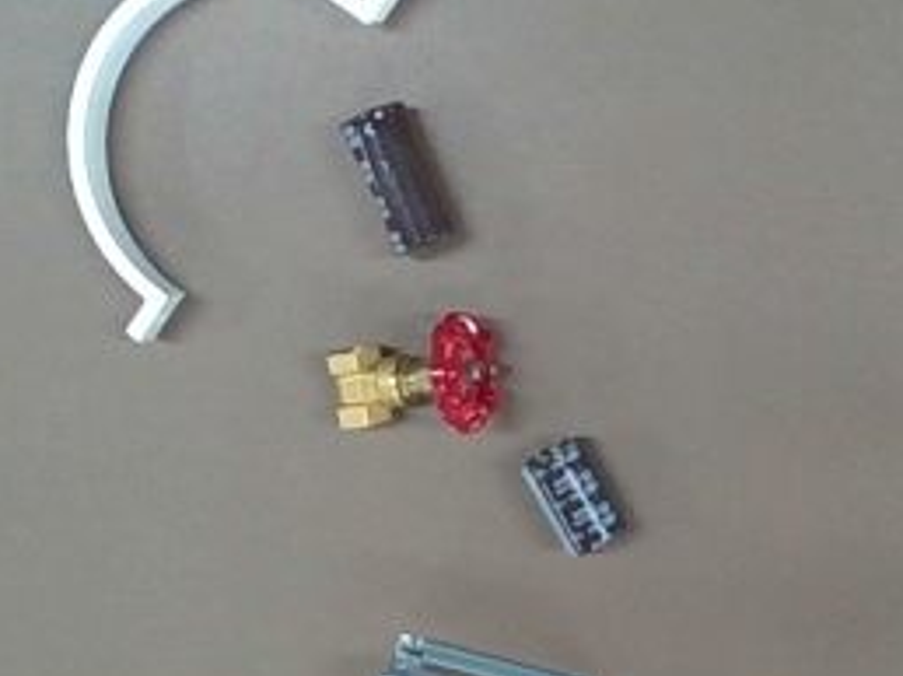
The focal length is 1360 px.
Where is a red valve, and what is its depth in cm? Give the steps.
Position in the image: (463, 352)
Endpoints: (457, 312), (470, 430)
Span in pixels = √((470 - 457)² + (430 - 312)²) = 119 px
True span ≈ 5.1 cm
Distance = focal length × true span / span in pixels = 1360 × 5.1 / 119 = 58.3 cm
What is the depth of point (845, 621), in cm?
62.3
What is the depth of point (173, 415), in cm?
62.8
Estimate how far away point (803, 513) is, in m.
0.62
